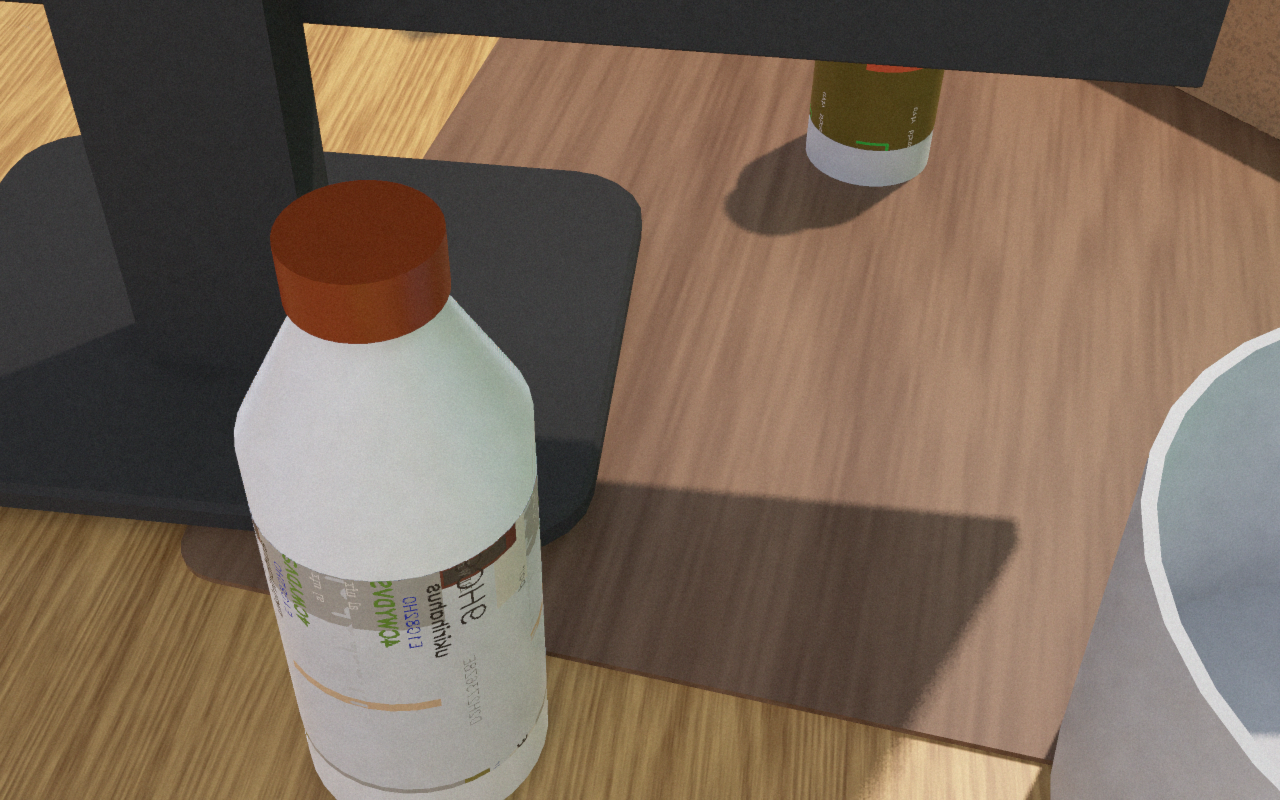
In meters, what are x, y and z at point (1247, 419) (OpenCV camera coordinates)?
(0.138, 0.004, 0.331)

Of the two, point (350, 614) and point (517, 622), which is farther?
point (517, 622)

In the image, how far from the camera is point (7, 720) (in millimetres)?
354

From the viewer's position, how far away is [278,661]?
0.368 metres

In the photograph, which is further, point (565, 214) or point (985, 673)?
point (565, 214)

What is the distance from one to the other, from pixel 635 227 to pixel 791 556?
141 millimetres

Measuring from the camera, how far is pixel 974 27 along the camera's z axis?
0.358 m

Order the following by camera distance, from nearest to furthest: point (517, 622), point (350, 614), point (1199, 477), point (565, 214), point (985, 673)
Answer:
point (350, 614) < point (517, 622) < point (1199, 477) < point (985, 673) < point (565, 214)

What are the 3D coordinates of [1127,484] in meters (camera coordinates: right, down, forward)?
(0.139, 0.024, 0.415)

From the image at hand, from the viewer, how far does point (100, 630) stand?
0.374 m

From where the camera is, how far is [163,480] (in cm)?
39.6

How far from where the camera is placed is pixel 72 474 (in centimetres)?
39.7

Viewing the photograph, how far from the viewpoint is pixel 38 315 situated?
445 millimetres

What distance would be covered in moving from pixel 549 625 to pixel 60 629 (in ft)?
0.411

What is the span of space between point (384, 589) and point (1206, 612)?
0.221m

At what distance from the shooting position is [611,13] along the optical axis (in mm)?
366

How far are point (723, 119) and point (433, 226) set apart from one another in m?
0.313

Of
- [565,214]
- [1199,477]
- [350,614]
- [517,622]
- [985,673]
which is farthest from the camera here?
[565,214]

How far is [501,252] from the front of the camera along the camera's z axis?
472 mm

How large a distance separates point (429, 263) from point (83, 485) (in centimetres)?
19.2

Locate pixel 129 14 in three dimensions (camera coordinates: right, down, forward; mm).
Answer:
(-123, -93, 351)

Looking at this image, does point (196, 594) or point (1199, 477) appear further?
point (196, 594)

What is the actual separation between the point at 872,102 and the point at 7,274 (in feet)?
0.943
